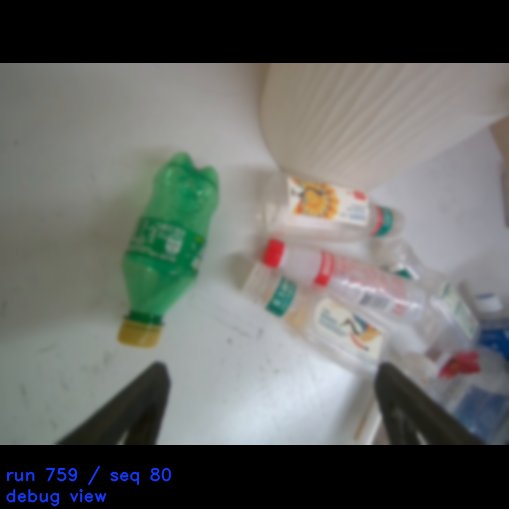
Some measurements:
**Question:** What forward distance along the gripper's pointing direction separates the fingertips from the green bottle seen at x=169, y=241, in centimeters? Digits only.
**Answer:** 9.8

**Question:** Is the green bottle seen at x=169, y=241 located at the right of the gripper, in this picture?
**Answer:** no

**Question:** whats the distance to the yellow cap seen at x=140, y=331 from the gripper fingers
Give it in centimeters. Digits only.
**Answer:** 12.7

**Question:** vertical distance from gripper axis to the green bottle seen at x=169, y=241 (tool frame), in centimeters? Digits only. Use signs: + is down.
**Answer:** -1.9

